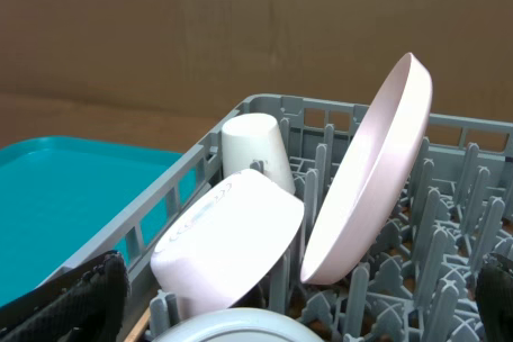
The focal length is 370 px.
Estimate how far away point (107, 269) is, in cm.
8.6
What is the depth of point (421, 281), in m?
0.270
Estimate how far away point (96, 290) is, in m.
0.082
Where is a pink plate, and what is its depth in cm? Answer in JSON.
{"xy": [377, 162], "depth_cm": 18.5}
